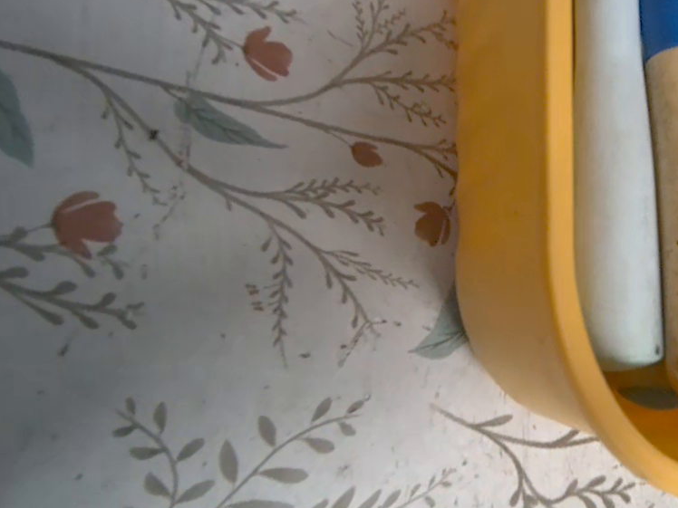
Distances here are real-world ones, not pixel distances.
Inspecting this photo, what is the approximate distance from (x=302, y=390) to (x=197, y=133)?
6.0 cm

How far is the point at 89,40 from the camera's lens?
0.150 m

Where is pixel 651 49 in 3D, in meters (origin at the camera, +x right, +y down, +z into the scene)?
(0.086, -0.054, 0.154)

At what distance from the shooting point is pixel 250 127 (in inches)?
6.18

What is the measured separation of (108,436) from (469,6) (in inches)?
4.90

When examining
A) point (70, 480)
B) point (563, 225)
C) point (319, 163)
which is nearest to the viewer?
point (563, 225)

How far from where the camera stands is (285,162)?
0.158 meters

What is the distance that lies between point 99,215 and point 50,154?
0.014 metres

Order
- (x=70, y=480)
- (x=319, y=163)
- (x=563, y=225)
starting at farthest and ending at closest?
(x=319, y=163) → (x=70, y=480) → (x=563, y=225)

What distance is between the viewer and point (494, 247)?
134 millimetres

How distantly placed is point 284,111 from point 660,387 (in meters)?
0.115

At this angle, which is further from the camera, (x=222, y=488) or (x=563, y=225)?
(x=222, y=488)

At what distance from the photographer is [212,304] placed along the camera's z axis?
0.151 meters

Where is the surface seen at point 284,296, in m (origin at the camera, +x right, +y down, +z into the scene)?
(-0.011, 0.010, 0.155)

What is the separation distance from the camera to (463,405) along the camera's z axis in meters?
0.165

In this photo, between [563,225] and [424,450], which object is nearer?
[563,225]

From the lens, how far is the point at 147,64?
15.2cm

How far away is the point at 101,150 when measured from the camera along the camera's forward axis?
14.8 centimetres

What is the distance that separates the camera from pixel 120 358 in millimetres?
145

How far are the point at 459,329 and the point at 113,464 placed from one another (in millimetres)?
82

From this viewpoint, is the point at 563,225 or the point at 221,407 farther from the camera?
the point at 221,407

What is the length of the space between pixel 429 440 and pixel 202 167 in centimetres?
8.3

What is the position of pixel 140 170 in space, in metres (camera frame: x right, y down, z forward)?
(-0.039, -0.016, 0.150)
